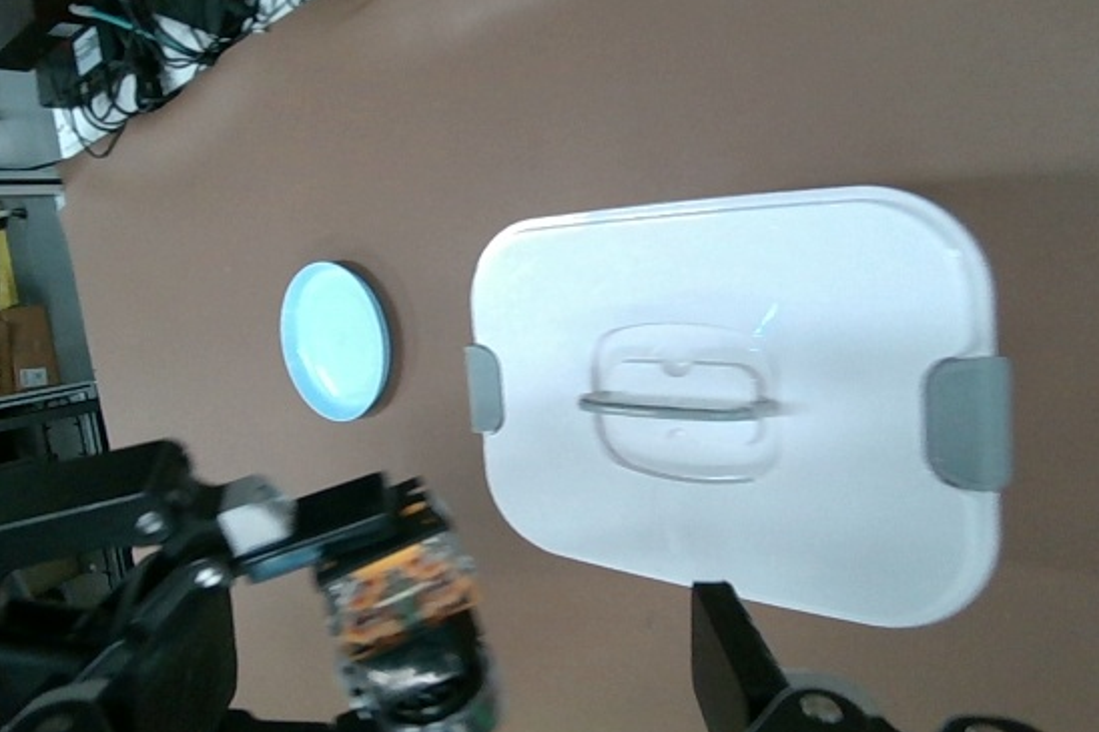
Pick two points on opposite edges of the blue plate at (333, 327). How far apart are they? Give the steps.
True size ~ 18.4 cm
Edges: (335, 263), (335, 420)
Apparent size = 420 - 263 = 157 px
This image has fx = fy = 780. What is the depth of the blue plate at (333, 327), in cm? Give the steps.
Depth = focal length * true size / apparent size = 780 * 18.4 / 157 = 91.4 cm
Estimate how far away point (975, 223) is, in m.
0.49
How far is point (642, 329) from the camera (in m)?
0.48
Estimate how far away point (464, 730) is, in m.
0.29
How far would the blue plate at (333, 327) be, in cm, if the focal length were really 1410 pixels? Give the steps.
Depth = focal length * true size / apparent size = 1410 * 18.4 / 157 = 165.2 cm
